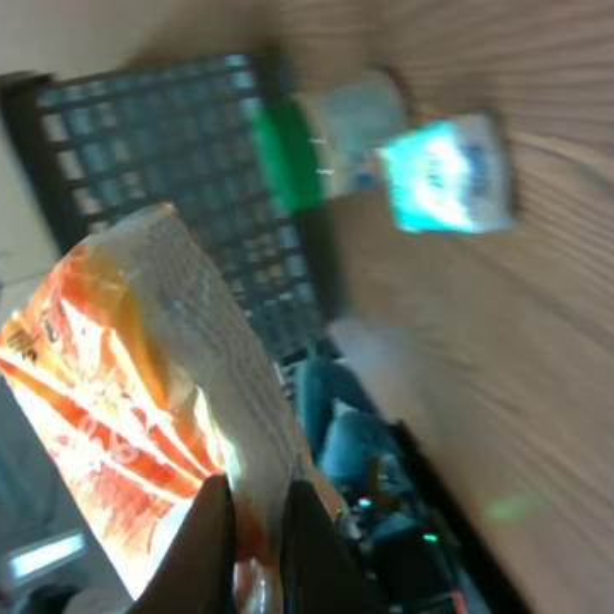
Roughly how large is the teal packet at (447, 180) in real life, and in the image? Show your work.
Actual size ≈ 4.9 cm
Endpoints: (435, 122), (458, 230)
Apparent size = √((458 - 435)² + (230 - 122)²) = 110 px
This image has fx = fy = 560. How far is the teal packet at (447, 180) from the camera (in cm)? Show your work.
Distance = focal length · actual size / apparent size = 560 · 4.9 / 110 = 24.9 cm
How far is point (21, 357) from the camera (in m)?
0.115
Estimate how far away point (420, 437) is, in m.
0.551
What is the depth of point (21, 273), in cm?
88.0
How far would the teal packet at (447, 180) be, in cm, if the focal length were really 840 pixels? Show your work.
Distance = focal length · actual size / apparent size = 840 · 4.9 / 110 = 37.4 cm
